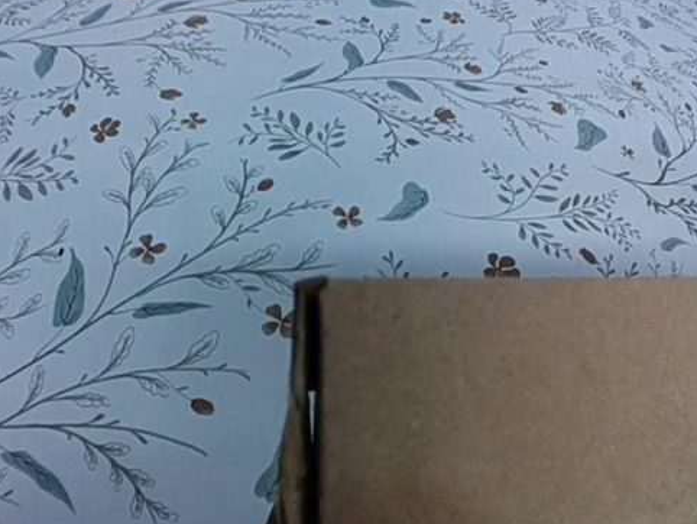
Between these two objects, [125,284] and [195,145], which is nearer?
[125,284]

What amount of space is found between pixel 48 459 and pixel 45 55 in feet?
0.793

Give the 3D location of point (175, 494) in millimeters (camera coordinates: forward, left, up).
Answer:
(140, 55, -75)

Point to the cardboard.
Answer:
[537,449]

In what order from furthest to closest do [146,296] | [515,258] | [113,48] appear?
[113,48], [515,258], [146,296]

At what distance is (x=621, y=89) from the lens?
0.958 ft

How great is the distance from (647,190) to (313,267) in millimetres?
192

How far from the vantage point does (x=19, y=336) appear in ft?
0.522

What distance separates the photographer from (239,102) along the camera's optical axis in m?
0.237

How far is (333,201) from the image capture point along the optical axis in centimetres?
20.9

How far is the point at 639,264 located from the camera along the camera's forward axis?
0.698ft

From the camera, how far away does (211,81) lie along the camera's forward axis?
24.4 centimetres

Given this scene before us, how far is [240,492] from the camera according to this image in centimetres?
14.4

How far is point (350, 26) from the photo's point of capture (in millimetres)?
285

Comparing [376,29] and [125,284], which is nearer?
[125,284]

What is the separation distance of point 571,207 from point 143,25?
0.894ft

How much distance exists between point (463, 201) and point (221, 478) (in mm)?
152

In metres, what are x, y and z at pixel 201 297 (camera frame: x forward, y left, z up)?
(0.179, 0.055, -0.013)
